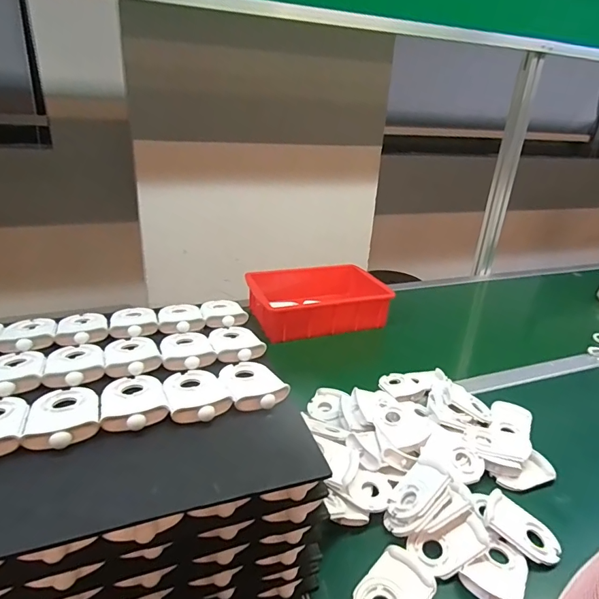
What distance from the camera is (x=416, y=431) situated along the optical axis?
58.8 cm

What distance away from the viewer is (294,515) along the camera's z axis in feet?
1.209

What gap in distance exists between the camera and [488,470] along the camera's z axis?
22.73 inches

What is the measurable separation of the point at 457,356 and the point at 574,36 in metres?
1.007

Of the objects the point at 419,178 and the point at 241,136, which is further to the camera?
the point at 419,178

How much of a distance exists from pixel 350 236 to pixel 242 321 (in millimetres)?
976

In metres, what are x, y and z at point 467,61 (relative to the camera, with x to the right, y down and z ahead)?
(0.754, -1.064, 1.888)

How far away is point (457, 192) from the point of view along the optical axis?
2.179m

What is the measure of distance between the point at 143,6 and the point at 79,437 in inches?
42.74

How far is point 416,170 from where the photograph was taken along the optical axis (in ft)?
6.963

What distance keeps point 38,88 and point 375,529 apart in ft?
5.040

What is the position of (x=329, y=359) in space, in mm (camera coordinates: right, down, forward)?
(62, 122, 865)

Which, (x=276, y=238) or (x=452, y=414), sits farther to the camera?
(x=276, y=238)

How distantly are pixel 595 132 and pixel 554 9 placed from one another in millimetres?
1451

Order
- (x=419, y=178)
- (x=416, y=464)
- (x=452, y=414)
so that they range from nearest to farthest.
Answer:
(x=416, y=464)
(x=452, y=414)
(x=419, y=178)

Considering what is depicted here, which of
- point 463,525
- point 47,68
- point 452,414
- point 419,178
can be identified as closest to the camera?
point 463,525

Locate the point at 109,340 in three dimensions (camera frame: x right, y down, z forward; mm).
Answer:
(-239, 51, 533)

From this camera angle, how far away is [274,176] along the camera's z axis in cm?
128.2

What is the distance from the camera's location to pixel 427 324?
4.404 feet

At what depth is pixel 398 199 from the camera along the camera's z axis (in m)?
2.198

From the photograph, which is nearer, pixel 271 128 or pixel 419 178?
pixel 271 128

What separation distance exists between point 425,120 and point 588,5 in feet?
3.055

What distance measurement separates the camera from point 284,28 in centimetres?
127.0
